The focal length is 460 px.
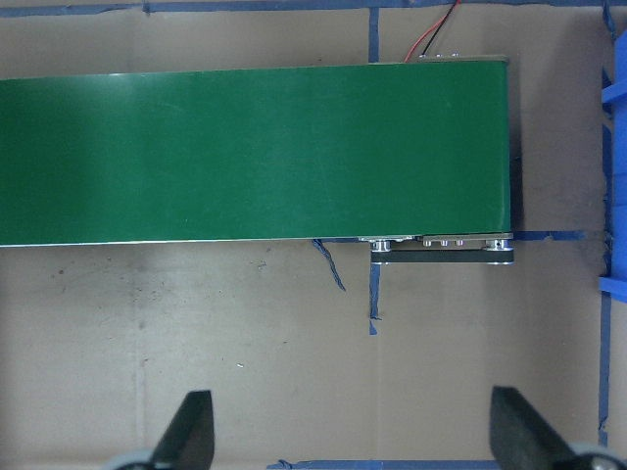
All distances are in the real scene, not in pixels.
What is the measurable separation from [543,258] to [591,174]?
99 mm

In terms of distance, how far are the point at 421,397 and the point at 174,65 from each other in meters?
0.43

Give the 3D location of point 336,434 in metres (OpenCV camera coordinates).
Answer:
(0.022, 0.208, 0.476)

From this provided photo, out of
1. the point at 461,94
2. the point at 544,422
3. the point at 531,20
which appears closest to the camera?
the point at 544,422

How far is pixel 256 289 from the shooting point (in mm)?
474

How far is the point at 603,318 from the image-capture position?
0.47 meters

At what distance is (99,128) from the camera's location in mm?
405

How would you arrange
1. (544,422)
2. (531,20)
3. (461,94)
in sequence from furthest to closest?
(531,20) > (461,94) > (544,422)

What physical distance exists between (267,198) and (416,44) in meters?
0.23

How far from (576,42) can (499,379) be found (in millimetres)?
354

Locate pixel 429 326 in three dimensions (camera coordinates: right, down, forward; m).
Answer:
(0.118, 0.095, 0.471)

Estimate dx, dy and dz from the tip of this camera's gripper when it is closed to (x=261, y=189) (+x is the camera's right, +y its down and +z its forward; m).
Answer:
(-0.060, -0.098, 0.241)

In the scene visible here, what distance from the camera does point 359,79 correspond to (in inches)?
15.70

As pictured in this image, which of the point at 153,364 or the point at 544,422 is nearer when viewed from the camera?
the point at 544,422

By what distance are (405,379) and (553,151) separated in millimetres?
279

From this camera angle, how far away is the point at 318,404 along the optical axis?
0.48 metres

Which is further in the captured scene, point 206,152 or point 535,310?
point 535,310

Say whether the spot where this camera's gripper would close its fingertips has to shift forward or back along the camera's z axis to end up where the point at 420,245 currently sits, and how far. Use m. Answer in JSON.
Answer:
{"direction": "forward", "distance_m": 0.253}

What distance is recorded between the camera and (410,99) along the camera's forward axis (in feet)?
1.31

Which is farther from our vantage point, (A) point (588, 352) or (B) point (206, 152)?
(A) point (588, 352)

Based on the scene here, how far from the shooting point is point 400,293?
0.47 meters

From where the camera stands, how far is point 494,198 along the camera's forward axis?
396 mm

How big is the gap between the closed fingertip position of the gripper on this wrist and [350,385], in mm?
330

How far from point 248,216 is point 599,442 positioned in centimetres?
42.8

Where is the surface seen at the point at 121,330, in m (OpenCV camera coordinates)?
(-0.203, 0.100, 0.478)

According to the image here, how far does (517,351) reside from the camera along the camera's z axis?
47.0cm

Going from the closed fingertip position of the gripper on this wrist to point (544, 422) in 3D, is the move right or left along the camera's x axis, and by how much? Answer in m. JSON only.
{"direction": "right", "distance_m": 0.049}
